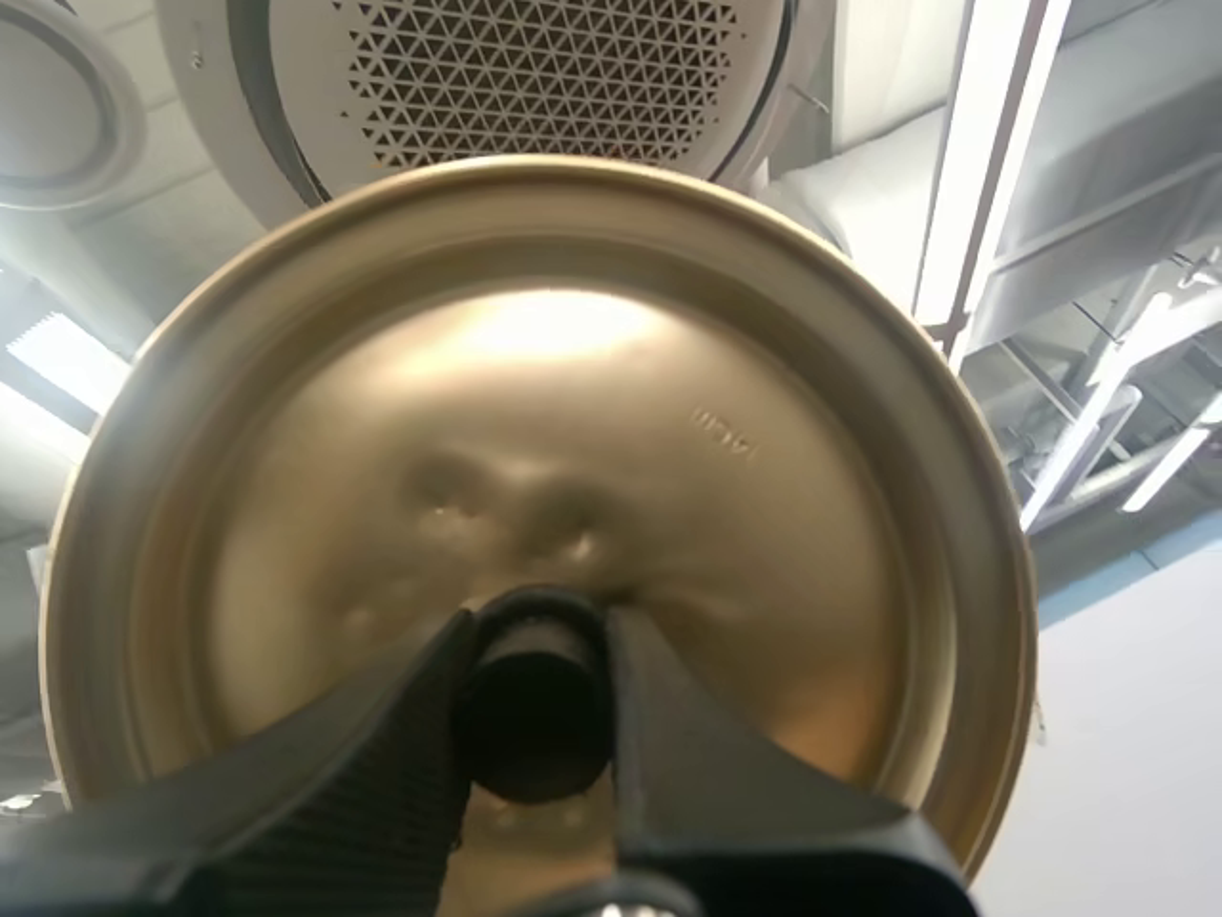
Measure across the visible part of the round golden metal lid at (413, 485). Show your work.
Real span: about 16.5 cm
Edges: (87, 459), (1018, 534)
Span in the image = sqrt((1018 - 87)^2 + (534 - 459)^2) = 934 px
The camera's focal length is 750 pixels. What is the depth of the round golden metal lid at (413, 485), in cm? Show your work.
Distance = focal length * real span / span in the image = 750 * 16.5 / 934 = 13.2 cm
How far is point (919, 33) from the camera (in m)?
1.767
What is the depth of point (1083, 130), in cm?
199.4
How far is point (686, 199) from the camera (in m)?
0.129
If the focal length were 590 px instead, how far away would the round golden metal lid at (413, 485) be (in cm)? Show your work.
Distance = focal length * real span / span in the image = 590 * 16.5 / 934 = 10.4 cm
